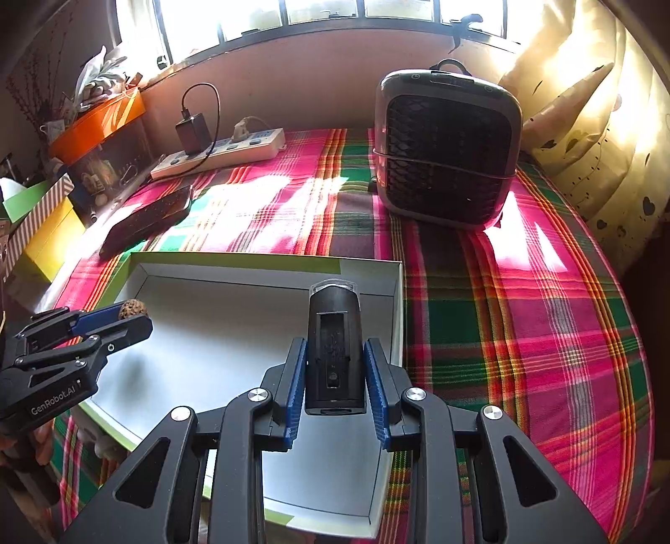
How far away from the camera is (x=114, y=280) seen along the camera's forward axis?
0.17 meters

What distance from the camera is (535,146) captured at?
11.67 inches

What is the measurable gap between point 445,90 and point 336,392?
0.19 meters

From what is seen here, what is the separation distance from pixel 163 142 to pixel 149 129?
0.06 metres

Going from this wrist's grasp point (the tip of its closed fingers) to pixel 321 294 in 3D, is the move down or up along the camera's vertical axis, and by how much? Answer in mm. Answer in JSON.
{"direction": "up", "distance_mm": 30}

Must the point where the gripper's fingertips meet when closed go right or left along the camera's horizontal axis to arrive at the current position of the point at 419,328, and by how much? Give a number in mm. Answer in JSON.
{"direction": "right", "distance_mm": 56}

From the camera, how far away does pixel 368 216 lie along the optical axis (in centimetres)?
23.2

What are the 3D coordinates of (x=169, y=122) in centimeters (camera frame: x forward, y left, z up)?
(43.6, 38.7, 37.8)

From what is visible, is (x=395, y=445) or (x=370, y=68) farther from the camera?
(x=370, y=68)

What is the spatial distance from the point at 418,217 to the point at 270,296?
0.14 metres

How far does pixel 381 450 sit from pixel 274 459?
5.9 cm

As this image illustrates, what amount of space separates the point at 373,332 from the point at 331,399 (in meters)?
0.07

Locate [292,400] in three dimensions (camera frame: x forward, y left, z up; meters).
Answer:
(0.079, 0.013, -0.039)

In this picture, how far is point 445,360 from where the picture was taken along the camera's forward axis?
0.474 ft

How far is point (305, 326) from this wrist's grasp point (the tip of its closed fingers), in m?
0.04

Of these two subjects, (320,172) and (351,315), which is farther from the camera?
(320,172)

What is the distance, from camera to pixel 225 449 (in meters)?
0.06

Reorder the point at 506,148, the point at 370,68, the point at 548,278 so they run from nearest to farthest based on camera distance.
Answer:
the point at 506,148, the point at 548,278, the point at 370,68

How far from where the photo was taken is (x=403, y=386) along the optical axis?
0.09 m

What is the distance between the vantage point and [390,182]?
19.9 centimetres

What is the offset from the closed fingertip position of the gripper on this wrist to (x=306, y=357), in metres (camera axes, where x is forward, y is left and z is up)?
(-0.019, 0.012, 0.003)

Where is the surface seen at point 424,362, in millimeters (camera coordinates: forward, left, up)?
(146, -57, -50)

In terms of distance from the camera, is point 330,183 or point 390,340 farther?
point 330,183

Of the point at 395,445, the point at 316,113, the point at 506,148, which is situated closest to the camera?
the point at 395,445

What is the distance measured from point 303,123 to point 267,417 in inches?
20.15

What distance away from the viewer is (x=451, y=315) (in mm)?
163

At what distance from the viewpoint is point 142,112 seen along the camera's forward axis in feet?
1.22
